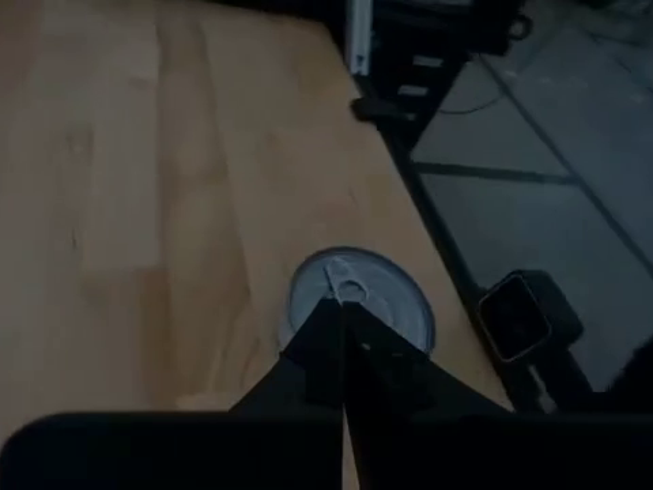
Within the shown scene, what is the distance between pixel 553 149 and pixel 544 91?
633 millimetres

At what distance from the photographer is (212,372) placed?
8.75 inches

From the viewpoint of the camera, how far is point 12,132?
28.2 centimetres

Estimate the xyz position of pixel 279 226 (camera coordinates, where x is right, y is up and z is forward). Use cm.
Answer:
(-3.2, 1.3, 30.1)

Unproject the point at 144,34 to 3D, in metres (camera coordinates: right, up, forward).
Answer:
(-0.168, 0.194, 0.399)

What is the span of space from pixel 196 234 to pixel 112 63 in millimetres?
194

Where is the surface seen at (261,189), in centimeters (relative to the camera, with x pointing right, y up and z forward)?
(-4.7, 4.0, 31.9)

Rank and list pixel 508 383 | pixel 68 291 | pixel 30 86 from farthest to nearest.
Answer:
1. pixel 30 86
2. pixel 508 383
3. pixel 68 291

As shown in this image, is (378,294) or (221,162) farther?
(221,162)

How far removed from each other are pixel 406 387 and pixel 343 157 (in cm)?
32.2

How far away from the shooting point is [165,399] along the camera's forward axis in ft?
0.679

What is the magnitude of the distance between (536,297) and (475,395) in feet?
0.717

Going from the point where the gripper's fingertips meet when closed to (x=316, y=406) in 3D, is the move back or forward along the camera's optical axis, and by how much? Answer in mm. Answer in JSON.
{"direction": "back", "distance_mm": 51}

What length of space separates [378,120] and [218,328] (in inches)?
10.71

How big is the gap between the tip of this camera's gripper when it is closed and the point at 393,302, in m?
0.141

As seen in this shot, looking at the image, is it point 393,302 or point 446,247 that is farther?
point 446,247

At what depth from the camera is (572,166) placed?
2.103m

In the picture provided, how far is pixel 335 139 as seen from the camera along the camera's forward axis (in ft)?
1.265

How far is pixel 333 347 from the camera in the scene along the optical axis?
0.078 meters

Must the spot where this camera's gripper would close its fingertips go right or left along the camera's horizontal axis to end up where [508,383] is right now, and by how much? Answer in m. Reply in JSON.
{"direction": "right", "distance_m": 0.106}

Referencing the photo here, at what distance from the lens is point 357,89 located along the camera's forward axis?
45.6 centimetres

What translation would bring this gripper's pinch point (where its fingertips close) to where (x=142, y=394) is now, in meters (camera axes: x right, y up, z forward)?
(-0.093, -0.051, 0.095)

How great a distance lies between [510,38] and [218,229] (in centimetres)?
55.0

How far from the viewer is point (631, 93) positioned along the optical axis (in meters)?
3.086

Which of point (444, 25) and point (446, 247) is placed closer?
point (446, 247)

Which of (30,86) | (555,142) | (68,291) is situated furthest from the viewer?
(555,142)

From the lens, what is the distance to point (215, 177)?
0.312 m
